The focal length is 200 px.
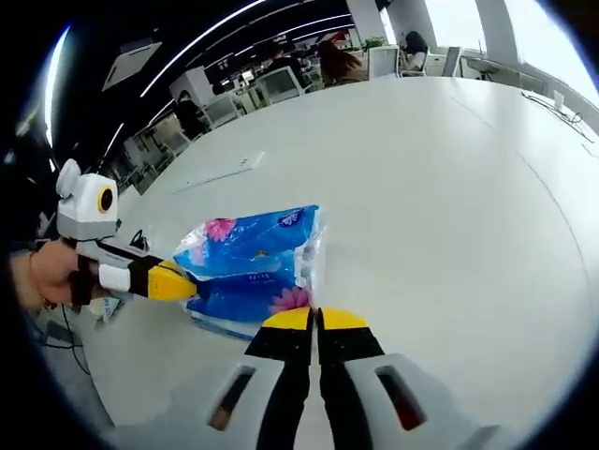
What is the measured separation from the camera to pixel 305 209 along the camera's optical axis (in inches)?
5.91

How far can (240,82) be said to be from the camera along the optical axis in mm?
2793

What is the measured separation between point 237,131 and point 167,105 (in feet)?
18.740

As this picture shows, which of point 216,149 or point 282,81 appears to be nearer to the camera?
point 216,149

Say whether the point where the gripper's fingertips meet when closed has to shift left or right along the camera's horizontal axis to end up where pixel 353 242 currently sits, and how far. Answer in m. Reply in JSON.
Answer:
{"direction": "right", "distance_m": 0.027}

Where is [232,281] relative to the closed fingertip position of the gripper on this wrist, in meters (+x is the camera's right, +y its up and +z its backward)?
(-0.068, 0.009, -0.005)

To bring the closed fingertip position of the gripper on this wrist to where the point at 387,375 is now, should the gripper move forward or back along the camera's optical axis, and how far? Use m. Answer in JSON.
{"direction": "back", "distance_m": 0.078}

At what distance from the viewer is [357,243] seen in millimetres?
166

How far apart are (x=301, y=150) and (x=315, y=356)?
11.93 inches

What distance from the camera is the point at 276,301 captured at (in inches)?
4.84

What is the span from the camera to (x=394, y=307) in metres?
0.118

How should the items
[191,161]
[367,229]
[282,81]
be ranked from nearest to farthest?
[367,229], [191,161], [282,81]

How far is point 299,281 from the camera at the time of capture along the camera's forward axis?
116 mm

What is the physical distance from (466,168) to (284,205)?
0.231 meters

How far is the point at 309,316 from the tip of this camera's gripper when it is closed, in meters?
0.034

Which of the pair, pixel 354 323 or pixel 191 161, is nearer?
pixel 354 323

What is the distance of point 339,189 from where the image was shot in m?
0.222

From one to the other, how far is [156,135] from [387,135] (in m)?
5.797

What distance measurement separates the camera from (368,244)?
16.2 cm

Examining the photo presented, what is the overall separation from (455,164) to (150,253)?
1.614 feet

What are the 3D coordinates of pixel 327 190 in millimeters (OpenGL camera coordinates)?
(20, 33, -228)

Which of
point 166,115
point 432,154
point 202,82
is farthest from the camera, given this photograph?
point 202,82

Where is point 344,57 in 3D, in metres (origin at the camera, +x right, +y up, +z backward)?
(0.351, 1.615, -1.459)

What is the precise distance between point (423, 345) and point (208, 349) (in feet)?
0.574

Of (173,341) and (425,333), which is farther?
(173,341)

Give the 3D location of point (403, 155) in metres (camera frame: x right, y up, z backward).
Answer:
(0.124, 0.085, -0.229)

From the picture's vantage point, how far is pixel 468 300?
0.318 feet
